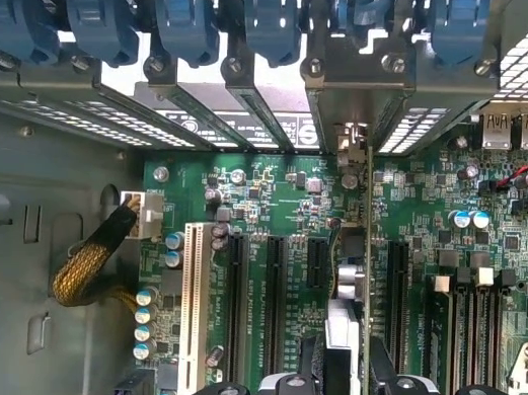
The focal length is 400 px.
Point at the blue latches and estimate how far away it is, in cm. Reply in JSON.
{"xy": [272, 23], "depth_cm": 8.6}
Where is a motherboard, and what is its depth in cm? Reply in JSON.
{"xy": [290, 206], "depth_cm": 21.0}
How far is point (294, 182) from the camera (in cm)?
21.1
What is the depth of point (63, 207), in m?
0.165
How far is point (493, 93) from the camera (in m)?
0.097
